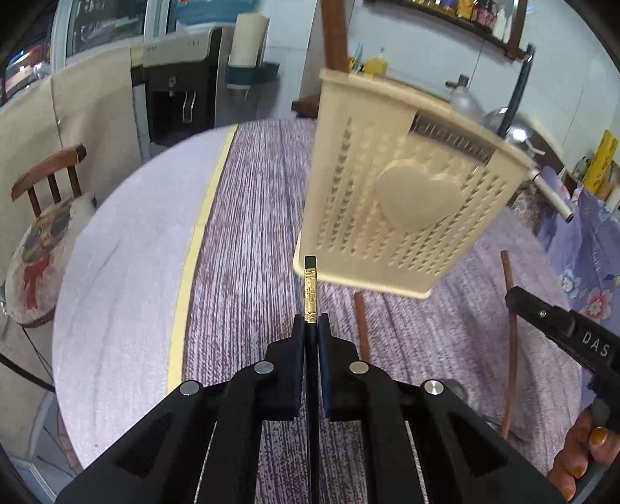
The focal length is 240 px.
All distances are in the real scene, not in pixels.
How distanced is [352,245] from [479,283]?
0.184m

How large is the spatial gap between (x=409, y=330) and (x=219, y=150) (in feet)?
1.152

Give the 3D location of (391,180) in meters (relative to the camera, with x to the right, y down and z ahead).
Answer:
(0.045, -0.040, 0.124)

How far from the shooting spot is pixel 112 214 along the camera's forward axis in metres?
0.211

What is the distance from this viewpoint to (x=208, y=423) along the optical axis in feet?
0.190

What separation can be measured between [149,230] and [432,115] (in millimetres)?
253

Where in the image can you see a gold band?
[310,291]

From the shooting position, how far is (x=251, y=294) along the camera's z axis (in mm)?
181

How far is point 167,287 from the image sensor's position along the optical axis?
0.169m

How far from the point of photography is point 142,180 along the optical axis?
0.851 ft

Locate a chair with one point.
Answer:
(44, 216)

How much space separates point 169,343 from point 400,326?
179mm

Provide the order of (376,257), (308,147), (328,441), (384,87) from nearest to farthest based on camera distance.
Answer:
1. (384,87)
2. (328,441)
3. (376,257)
4. (308,147)

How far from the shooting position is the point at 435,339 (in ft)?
0.581

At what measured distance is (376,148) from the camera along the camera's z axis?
0.113 metres

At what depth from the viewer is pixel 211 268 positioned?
190mm

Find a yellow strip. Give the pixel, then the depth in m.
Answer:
[193,256], 0.196 m

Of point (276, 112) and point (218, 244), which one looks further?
point (276, 112)

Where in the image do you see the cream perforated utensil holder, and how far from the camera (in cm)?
[393, 208], 13.8 cm

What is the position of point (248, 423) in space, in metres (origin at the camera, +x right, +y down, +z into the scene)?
(-0.016, 0.045, 0.050)

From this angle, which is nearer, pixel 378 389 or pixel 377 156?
pixel 378 389
